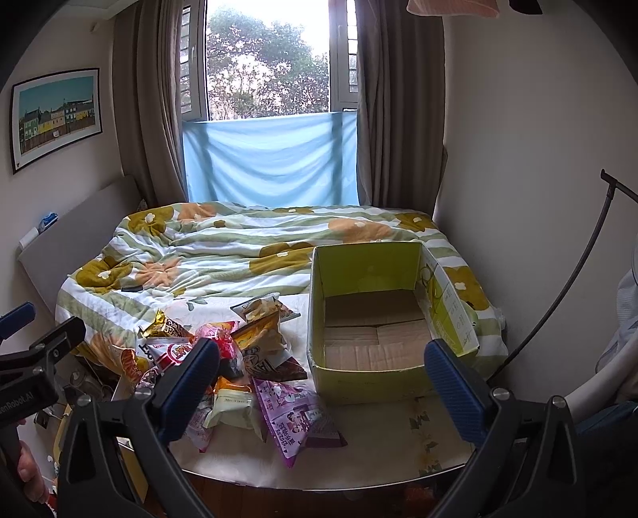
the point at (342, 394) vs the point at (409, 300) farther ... The point at (409, 300)
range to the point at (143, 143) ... 116 centimeters
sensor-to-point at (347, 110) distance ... 133 centimeters
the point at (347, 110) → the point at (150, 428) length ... 169 centimeters
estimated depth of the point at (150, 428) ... 5 centimeters
